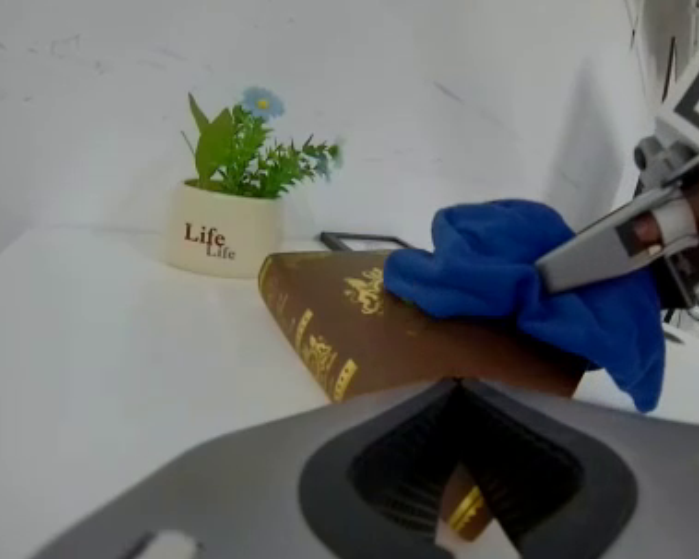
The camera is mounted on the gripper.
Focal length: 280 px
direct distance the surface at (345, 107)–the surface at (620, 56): 154.3 cm
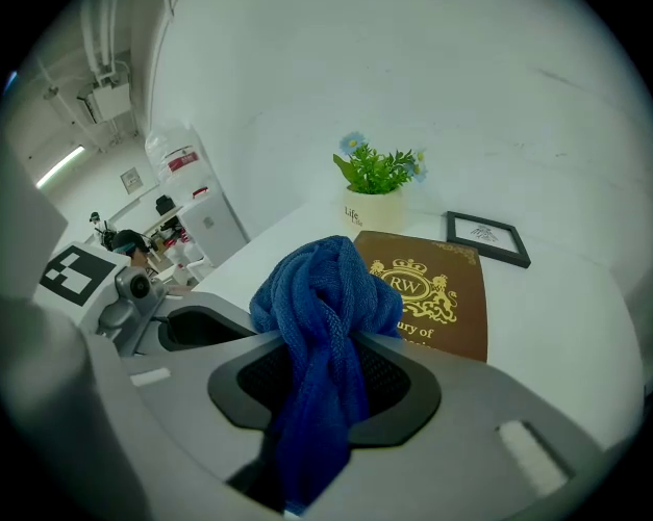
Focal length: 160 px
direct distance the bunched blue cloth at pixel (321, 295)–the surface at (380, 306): 4.0 cm
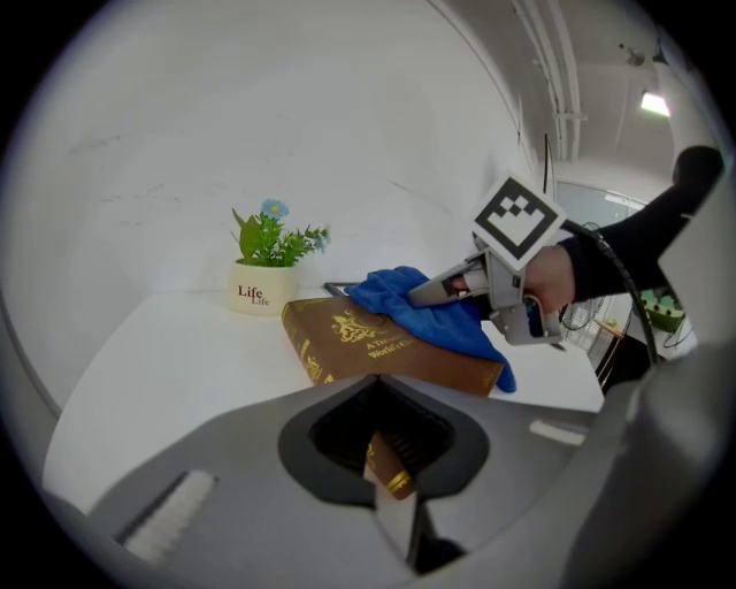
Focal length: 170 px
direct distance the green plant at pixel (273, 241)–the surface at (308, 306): 11.1 cm
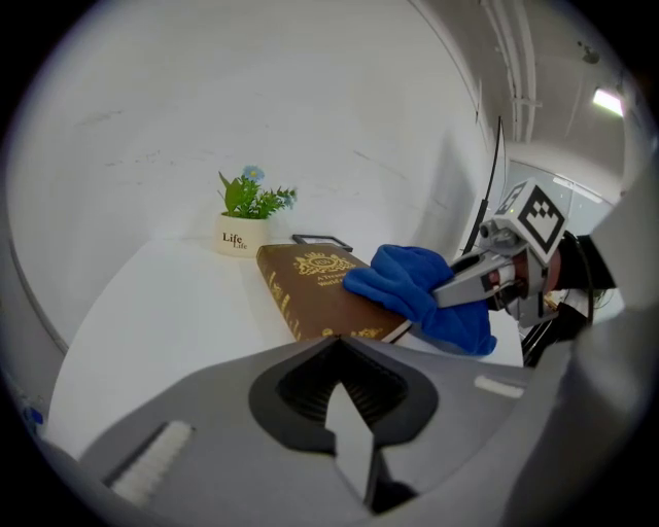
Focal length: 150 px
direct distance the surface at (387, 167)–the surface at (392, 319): 57.7 cm
